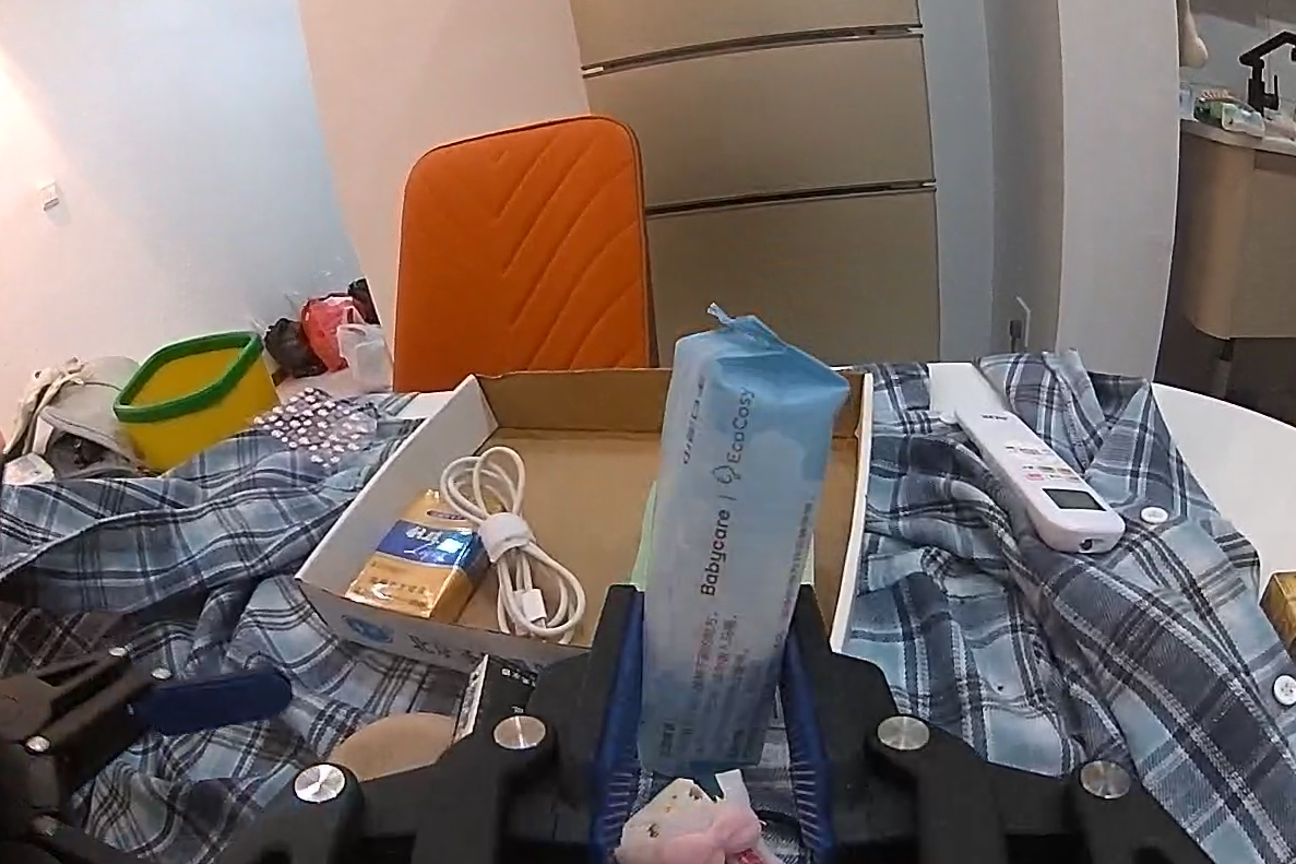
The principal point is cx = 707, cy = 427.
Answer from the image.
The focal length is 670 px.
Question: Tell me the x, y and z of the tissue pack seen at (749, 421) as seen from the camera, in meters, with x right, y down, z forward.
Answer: (0.005, -0.001, 0.092)

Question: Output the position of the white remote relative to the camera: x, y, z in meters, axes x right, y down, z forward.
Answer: (0.142, 0.032, 0.240)

